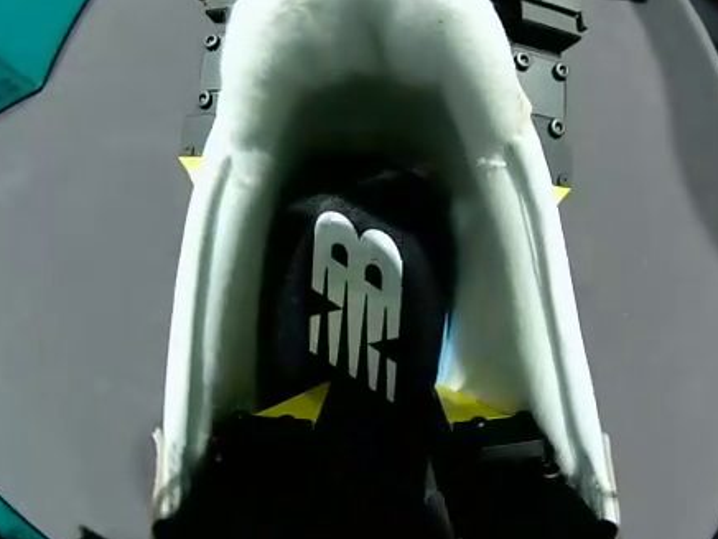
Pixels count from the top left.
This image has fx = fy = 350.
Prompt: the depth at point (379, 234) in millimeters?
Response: 106 mm.

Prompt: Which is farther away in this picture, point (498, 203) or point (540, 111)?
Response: Point (540, 111).

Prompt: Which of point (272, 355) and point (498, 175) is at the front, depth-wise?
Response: Point (498, 175).

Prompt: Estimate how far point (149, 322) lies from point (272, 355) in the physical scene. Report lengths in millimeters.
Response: 87 mm.

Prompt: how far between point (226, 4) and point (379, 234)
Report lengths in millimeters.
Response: 94 mm.

